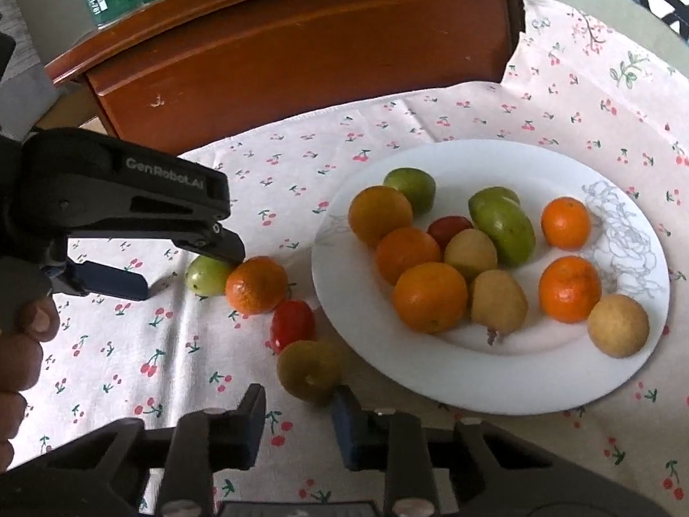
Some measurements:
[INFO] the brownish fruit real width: 3 centimeters
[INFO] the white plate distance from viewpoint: 15 centimeters
